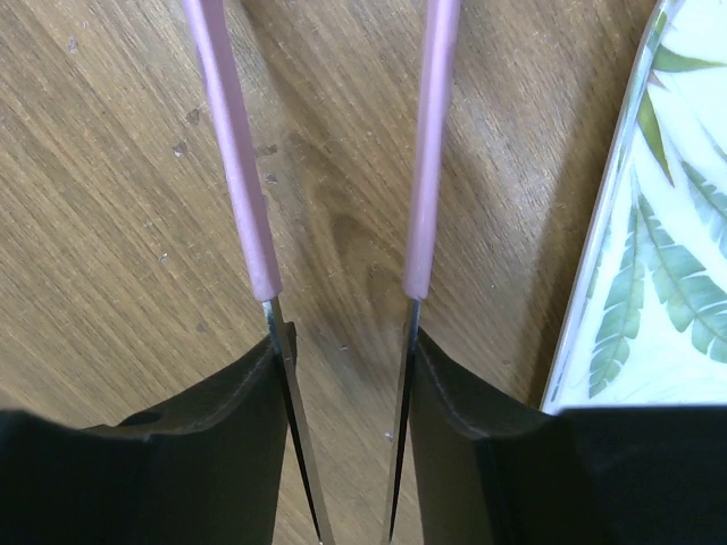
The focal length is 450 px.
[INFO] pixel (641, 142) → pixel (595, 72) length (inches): 0.9
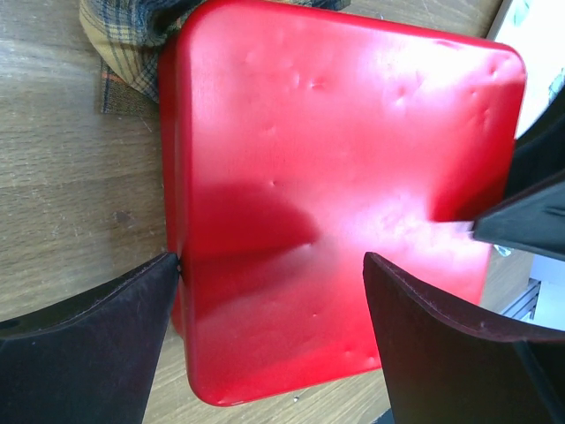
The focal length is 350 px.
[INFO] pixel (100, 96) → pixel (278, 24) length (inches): 3.6
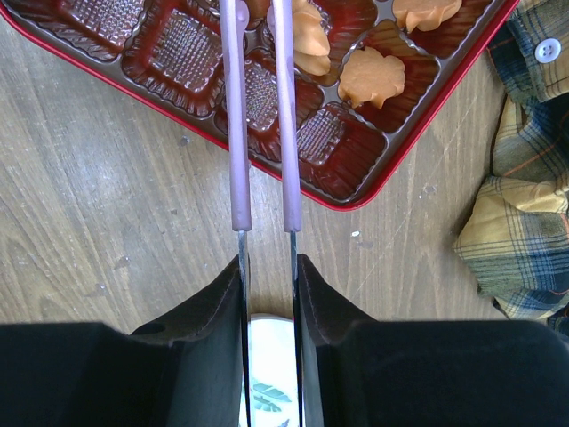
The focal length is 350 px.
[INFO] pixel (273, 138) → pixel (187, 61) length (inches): 2.5
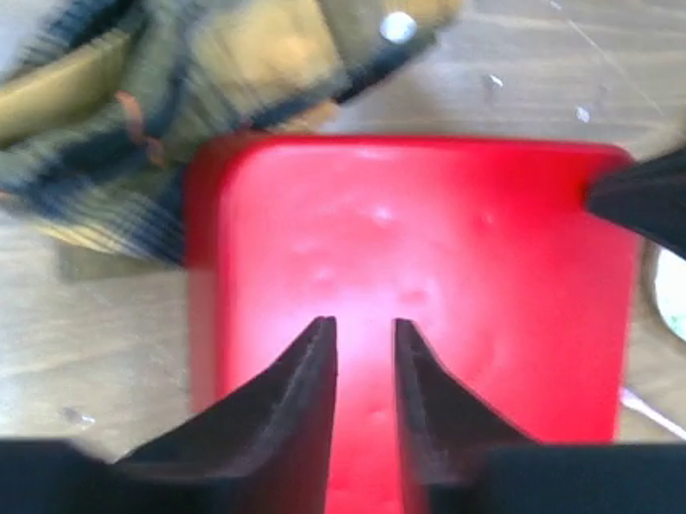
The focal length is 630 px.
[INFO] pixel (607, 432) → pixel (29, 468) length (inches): 11.5
